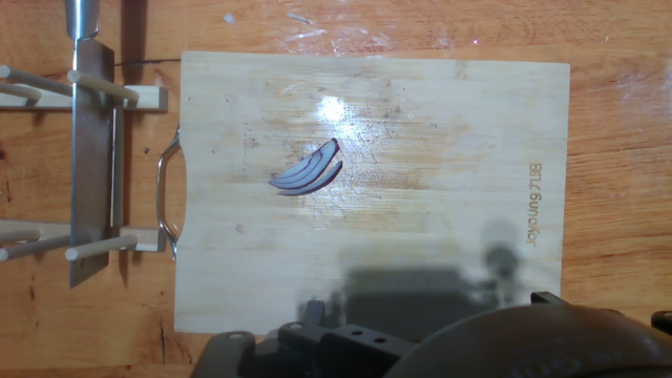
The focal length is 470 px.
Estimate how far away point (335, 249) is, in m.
0.413
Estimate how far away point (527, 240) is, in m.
0.412
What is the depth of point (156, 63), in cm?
42.5
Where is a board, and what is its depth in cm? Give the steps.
Position in the image: (425, 237)
Edge pixels: (187, 191), (563, 203)
Apparent span = √((563 − 187)² + (203 − 191)²) = 376 px
Actual span ≈ 32.6 cm
Distance from the camera = focal length × actual span ÷ apparent span = 470 × 32.6 ÷ 376 = 40.8 cm
